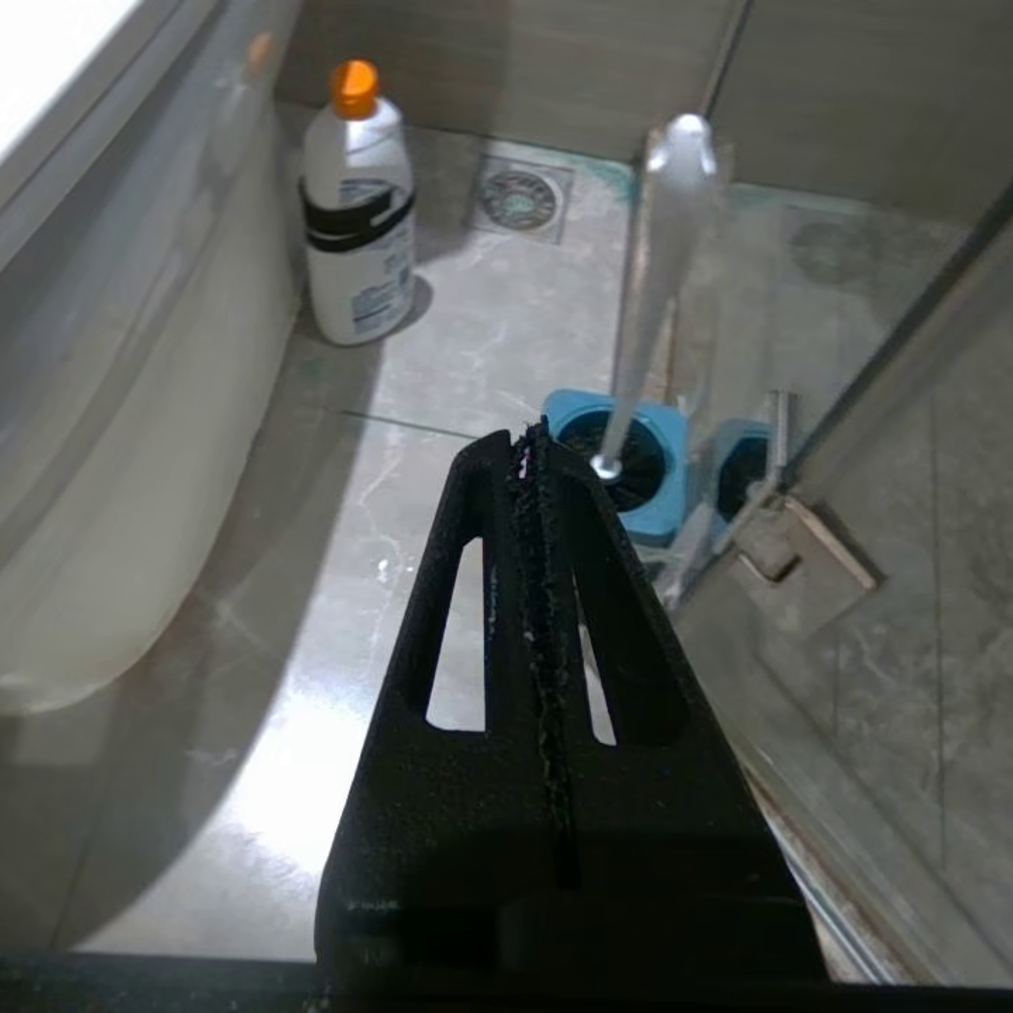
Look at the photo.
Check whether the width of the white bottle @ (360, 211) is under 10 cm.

Yep.

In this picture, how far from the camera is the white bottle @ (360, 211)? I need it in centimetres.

66.1 cm.

